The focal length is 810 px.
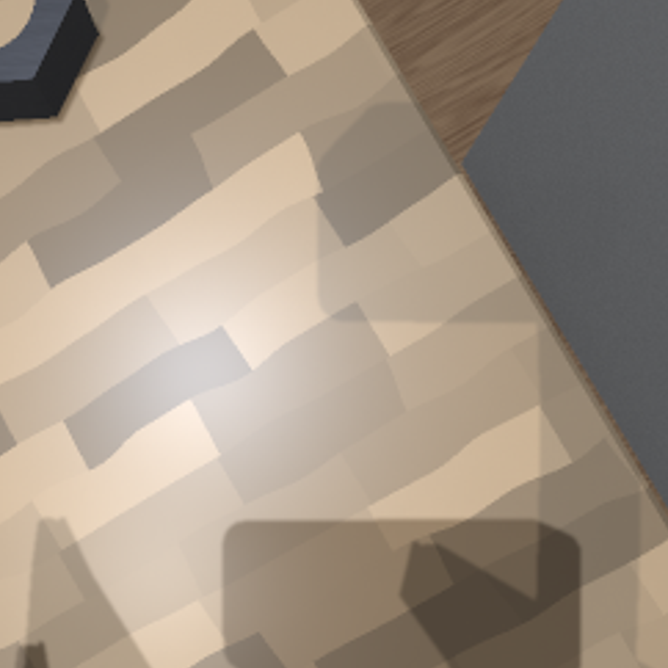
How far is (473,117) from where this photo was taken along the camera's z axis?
116.0 cm

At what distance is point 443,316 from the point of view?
0.202m

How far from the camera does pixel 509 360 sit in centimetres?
20.1

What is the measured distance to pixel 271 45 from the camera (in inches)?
8.23
